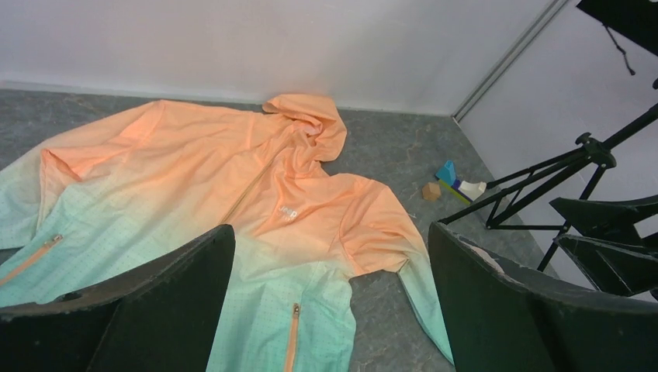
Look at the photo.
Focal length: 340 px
**Question:** fingertips to the pocket zipper at (292, 341), forward component along the tool axis only? Round it.
**Answer:** Looks like 6cm.

**Question:** what sideways move puts the gripper in line with the pocket zipper at (292, 341)? Round it.
**Answer:** Close to 6cm to the left.

